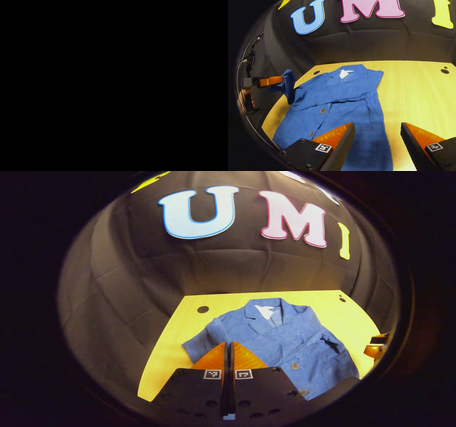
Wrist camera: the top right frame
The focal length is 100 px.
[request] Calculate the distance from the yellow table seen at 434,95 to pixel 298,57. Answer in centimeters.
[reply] 105.1 cm.
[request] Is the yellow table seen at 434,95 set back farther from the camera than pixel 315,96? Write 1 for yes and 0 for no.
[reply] 0
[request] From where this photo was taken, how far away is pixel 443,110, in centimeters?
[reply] 16.1 cm.
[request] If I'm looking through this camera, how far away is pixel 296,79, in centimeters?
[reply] 99.2 cm.
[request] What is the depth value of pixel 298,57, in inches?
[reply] 33.2 in.
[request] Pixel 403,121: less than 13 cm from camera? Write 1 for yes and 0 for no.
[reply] 0
